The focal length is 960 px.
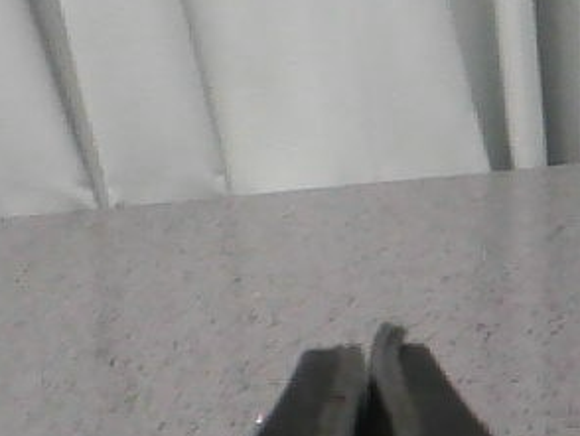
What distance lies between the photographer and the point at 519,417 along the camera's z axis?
0.403 metres

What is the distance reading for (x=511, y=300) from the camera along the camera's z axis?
506 mm

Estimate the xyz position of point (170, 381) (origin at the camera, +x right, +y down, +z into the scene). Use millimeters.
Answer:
(-56, 78, 470)

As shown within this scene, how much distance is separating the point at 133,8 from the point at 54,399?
298mm

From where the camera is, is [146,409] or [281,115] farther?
[281,115]

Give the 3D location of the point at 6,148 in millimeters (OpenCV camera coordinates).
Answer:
(-201, -50, 710)

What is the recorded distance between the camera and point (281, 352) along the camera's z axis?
1.587ft

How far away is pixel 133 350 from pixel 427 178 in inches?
11.29

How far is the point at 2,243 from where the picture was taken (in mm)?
677

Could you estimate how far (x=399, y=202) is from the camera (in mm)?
667

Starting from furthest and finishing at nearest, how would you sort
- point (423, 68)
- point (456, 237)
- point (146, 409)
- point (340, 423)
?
point (423, 68) → point (456, 237) → point (146, 409) → point (340, 423)

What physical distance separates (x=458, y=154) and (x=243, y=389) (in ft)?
1.058

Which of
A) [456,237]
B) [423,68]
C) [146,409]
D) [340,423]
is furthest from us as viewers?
[423,68]

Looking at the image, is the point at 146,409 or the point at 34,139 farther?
the point at 34,139

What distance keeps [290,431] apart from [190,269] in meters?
0.505

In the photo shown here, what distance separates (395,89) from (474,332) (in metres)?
0.260

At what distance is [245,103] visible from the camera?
71.3 cm

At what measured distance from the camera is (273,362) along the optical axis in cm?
47.4

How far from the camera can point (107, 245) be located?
25.70 inches

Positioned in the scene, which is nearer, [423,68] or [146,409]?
[146,409]

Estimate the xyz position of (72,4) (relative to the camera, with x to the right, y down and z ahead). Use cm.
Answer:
(-14.6, -14.3, 66.0)

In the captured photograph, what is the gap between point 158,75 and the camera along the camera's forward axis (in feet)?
2.241

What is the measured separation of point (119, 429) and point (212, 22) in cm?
35.1
